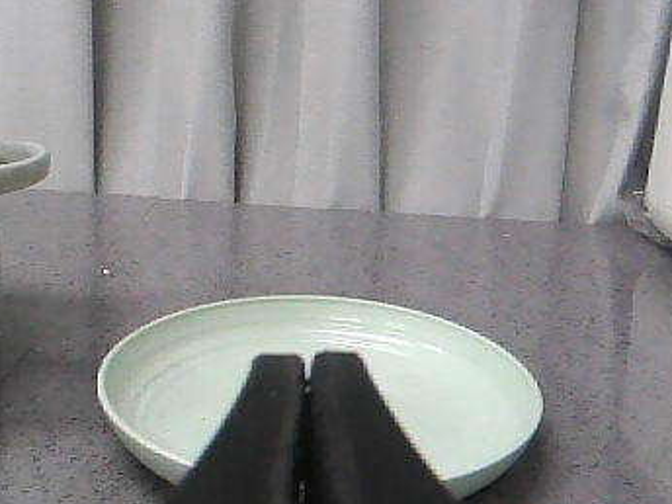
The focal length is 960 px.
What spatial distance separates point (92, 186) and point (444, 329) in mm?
438

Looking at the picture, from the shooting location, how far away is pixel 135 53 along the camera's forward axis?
0.817m

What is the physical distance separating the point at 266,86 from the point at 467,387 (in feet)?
1.414

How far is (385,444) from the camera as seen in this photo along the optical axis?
9.5 cm

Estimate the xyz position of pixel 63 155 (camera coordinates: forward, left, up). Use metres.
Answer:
(0.829, 0.234, 0.083)

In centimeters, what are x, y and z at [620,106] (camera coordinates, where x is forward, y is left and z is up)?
(81.0, -23.5, 12.1)

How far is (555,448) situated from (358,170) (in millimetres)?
415

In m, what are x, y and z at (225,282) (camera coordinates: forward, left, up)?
(0.638, 0.072, -0.020)

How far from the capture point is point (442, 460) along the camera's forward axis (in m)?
0.411

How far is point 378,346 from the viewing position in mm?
512

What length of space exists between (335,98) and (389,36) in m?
0.069

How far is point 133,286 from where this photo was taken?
0.622 m

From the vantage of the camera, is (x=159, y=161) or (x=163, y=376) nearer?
(x=163, y=376)

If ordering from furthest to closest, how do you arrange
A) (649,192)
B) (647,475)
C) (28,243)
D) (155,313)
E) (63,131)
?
(63,131)
(649,192)
(28,243)
(155,313)
(647,475)

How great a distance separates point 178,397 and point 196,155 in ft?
1.331

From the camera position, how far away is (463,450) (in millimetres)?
416

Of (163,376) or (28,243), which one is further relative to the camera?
(28,243)

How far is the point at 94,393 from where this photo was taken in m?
0.473

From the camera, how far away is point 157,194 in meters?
0.843

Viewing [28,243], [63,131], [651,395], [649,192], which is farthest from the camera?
[63,131]

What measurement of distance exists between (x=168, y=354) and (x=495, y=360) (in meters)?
0.158

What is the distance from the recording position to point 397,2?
792 millimetres
